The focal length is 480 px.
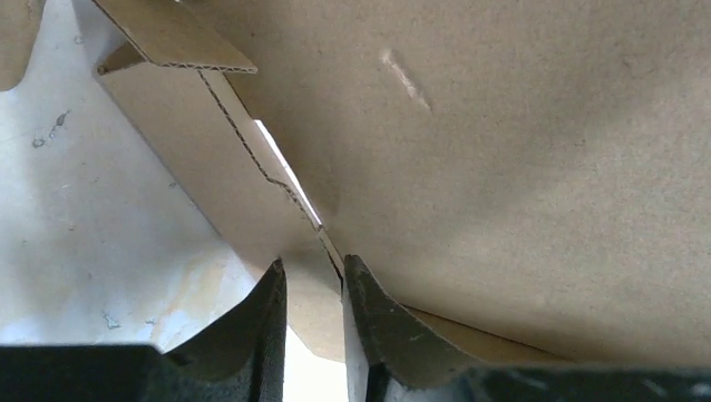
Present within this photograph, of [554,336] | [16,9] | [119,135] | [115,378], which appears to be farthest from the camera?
[554,336]

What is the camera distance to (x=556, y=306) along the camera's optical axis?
133 mm

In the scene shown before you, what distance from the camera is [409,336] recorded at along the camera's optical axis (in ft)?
0.29

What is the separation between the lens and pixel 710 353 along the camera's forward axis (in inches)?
4.55

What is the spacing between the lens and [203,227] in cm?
14.3

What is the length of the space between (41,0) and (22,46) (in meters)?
0.01

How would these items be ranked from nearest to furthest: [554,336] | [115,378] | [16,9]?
[115,378] < [16,9] < [554,336]

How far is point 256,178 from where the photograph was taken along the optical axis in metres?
0.13

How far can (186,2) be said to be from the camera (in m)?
0.11

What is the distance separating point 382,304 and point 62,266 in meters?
0.08

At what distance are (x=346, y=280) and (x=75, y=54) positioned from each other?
87 millimetres

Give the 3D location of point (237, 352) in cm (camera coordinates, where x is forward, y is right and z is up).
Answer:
(7.6, -1.9, -2.4)

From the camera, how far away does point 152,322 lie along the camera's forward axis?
134 mm

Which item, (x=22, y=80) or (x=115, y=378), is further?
(x=22, y=80)

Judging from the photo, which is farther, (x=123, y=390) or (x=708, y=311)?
(x=708, y=311)

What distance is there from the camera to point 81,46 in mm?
108

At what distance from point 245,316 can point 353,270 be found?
4.4 cm

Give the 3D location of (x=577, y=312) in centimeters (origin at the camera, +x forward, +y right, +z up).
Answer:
(12.9, 5.7, -2.9)

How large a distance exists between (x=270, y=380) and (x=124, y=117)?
0.247 feet

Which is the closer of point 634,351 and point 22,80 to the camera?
point 22,80

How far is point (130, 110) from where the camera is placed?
0.12m

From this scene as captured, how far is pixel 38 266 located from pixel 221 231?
0.168 feet

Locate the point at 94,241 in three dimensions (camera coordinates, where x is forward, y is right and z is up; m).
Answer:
(0.118, -0.067, -0.010)
